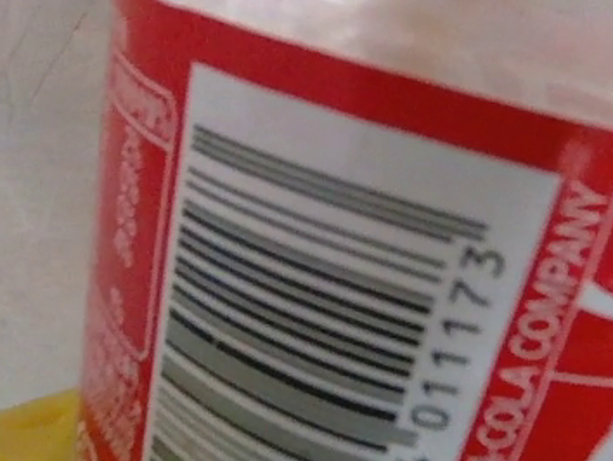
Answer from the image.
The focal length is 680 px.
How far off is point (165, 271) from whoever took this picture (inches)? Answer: 2.0
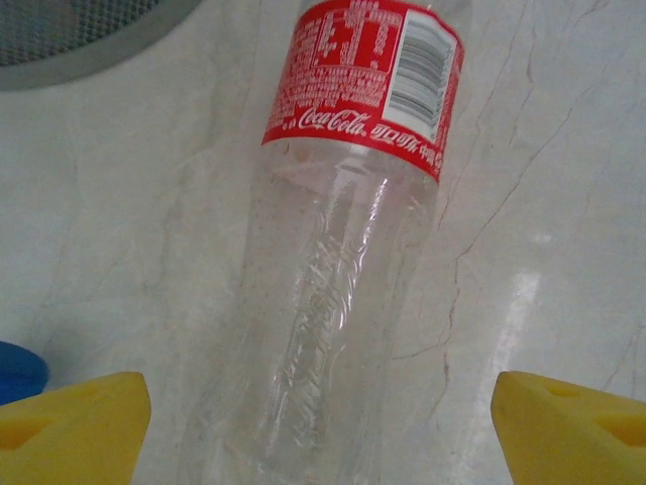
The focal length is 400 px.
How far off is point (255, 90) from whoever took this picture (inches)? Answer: 6.8
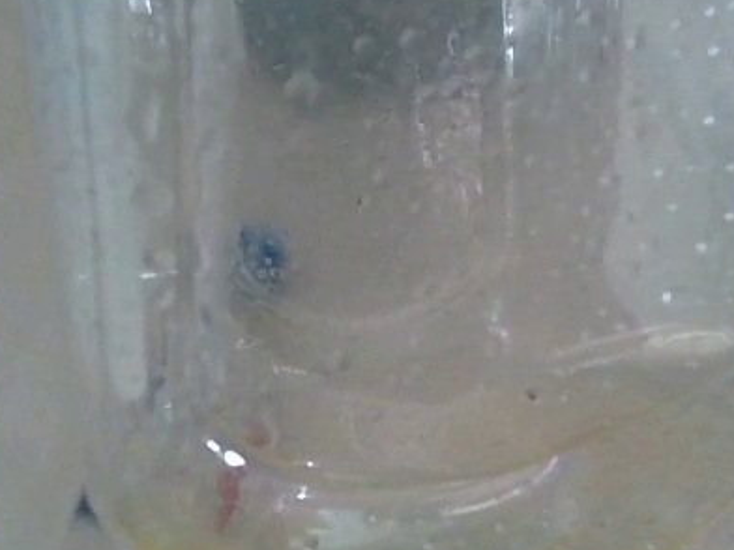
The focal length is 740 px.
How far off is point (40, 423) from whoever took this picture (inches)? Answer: 13.6
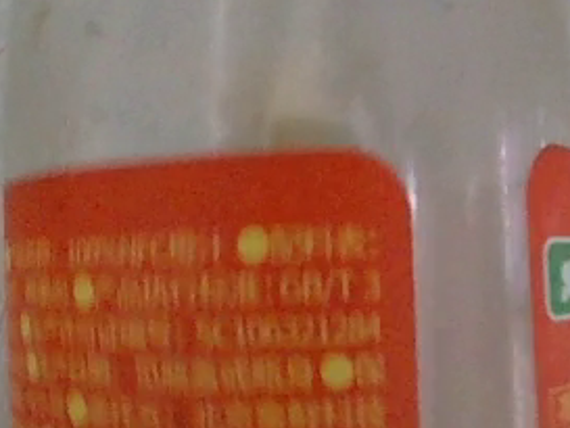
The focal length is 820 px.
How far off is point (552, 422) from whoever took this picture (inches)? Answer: 2.5
